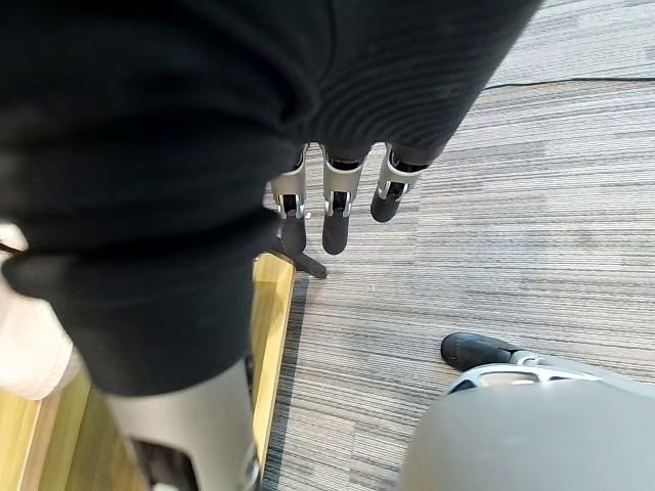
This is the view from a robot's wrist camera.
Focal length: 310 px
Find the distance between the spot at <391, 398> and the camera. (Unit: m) Close to 0.531 meters.
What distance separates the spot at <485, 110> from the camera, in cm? I'd say 58.5 centimeters.
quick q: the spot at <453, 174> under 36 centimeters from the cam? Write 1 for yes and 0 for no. 0
